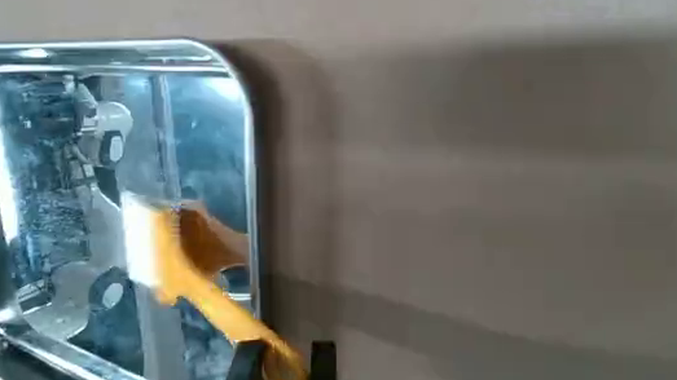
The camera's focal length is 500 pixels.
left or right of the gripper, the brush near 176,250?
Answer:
left
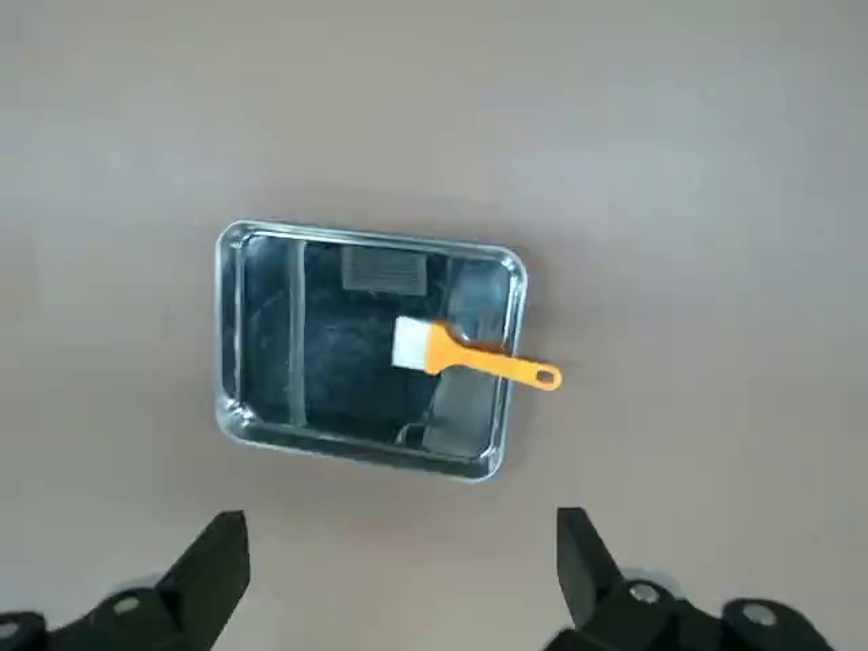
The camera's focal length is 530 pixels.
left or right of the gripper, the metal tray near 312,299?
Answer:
left
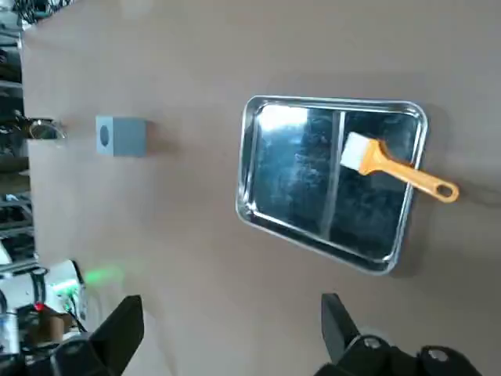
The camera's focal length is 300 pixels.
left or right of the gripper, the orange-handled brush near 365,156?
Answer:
right
